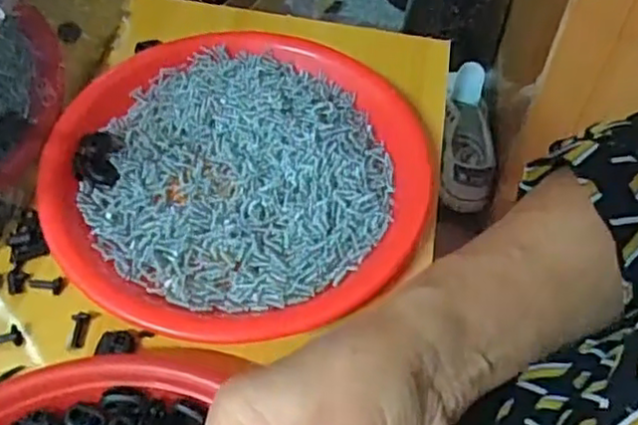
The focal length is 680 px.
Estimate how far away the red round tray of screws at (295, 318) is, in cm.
41.1
